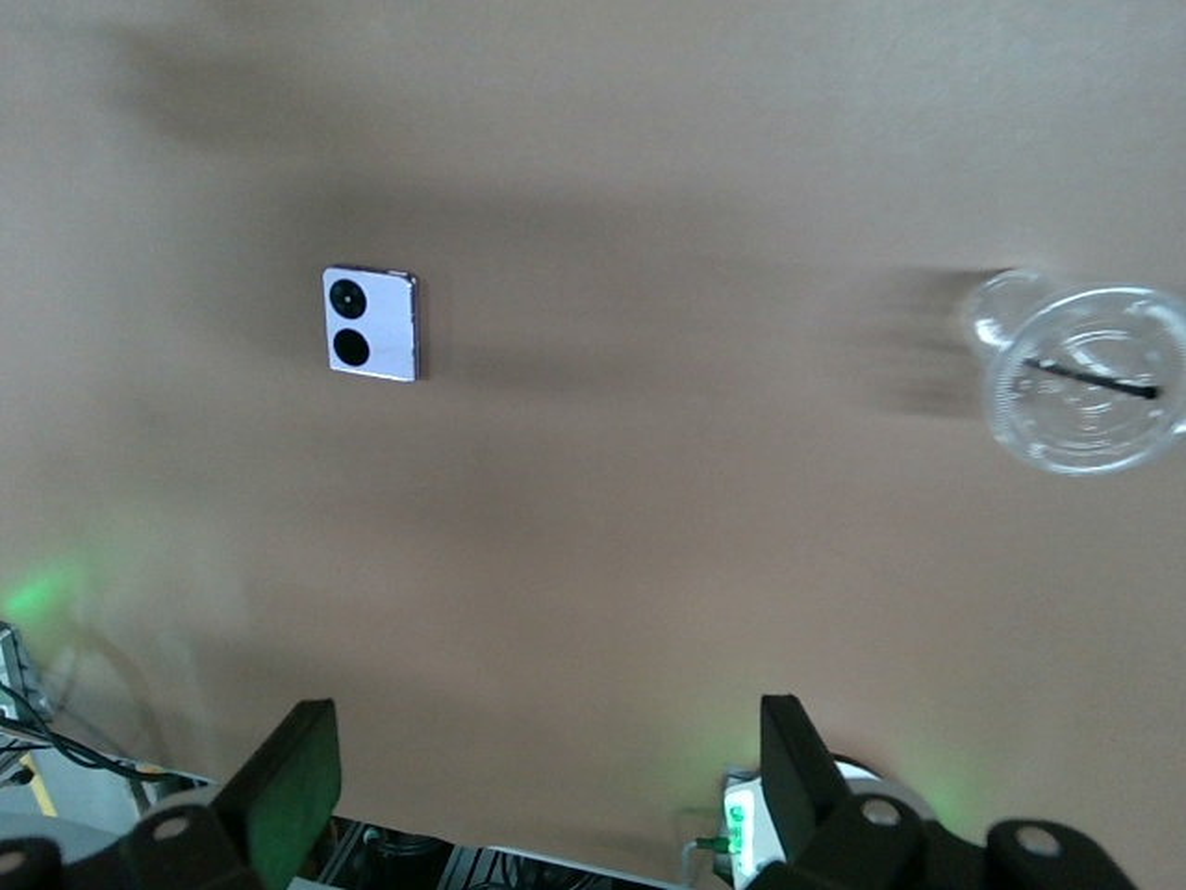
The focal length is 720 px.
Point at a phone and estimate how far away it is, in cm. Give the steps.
Location: (373, 329)
Edges: (371, 269), (371, 375)
Size in the image = 375 - 269 = 106 px
Real size ≈ 8.4 cm
Distance = focal length × real size / size in the image = 720 × 8.4 / 106 = 57.1 cm
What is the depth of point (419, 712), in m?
0.75
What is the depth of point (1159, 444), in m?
0.35
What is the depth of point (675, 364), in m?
0.54
